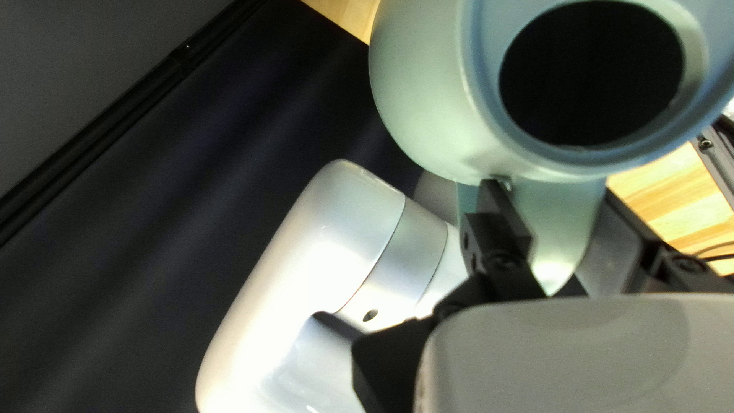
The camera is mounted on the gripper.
[request] For this image, determine the depth of the surface at (58, 380). Report lengths in millimeters.
[reply] 445 millimetres
[request] Say which is nearer to the lens: the surface at (99, 217) or the surface at (250, 132).
[reply] the surface at (99, 217)
[request] Estimate depth: the surface at (225, 168). Report lengths in millimeters.
[reply] 601 millimetres
[request] Of the surface at (260, 312) and the surface at (193, 64), which is a longer way from the camera?
[reply] the surface at (193, 64)
[request] Tell me how far it is between the surface at (99, 217) and the surface at (250, 132). Report lengths in millimeters.
[reply] 236 millimetres
[request] How far off is the surface at (124, 53) from whoever took this picture, in millimeters?
[reply] 514 millimetres
